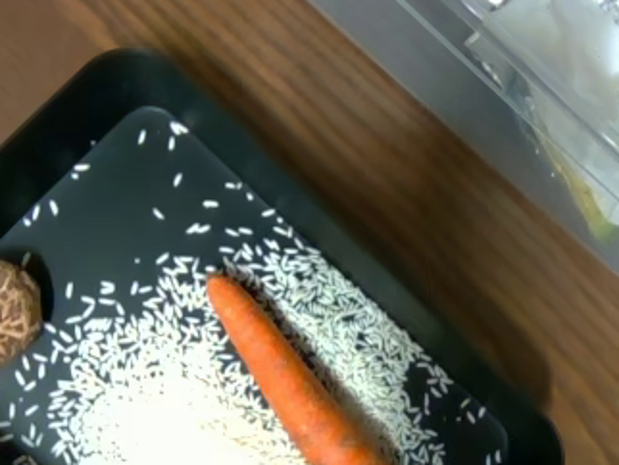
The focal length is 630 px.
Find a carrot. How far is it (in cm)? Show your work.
Pixel: (333, 442)
Endpoints: (277, 415), (319, 382)
Size in the image = √((319 − 277)² + (415 − 382)²) = 53 px
Actual size ≈ 2.4 cm
Distance = focal length × actual size ÷ size in the image = 630 × 2.4 ÷ 53 = 28.5 cm
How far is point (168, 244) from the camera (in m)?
0.291
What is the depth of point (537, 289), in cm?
33.0
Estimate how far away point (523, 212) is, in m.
0.329
